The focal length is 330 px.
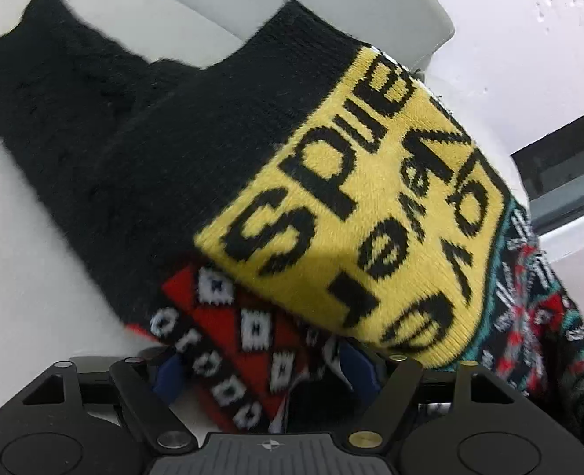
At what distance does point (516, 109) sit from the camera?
0.544m

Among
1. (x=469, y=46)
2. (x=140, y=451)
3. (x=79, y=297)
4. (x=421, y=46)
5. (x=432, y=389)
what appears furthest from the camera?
(x=469, y=46)

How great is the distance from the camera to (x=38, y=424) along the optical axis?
49 mm

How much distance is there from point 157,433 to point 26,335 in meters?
0.077

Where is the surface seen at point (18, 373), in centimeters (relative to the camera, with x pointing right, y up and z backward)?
(-9.8, -4.6, -8.1)

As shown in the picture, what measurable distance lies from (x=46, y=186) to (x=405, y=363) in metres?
0.164

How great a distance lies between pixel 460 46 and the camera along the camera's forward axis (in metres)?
0.476

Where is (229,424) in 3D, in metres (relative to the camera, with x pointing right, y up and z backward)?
(-0.025, -0.075, -0.117)

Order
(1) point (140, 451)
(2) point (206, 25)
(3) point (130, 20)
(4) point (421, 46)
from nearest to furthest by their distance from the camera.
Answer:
1. (1) point (140, 451)
2. (3) point (130, 20)
3. (2) point (206, 25)
4. (4) point (421, 46)

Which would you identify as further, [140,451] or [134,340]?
[134,340]

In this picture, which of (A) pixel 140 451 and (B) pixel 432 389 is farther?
(B) pixel 432 389

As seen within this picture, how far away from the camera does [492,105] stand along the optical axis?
55.3 centimetres

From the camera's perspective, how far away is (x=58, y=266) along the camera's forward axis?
110mm

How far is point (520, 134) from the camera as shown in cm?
58.7

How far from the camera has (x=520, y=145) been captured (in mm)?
610

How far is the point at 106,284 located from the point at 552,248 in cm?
125.0

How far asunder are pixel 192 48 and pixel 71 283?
0.863 ft

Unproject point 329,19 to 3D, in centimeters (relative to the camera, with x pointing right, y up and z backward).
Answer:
(5.0, 28.3, -35.9)

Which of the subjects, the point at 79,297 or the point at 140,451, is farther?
the point at 79,297

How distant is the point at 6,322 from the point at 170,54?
0.837 feet

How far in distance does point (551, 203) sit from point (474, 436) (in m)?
1.224

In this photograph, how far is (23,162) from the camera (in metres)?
0.118

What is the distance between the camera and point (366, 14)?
35.9cm
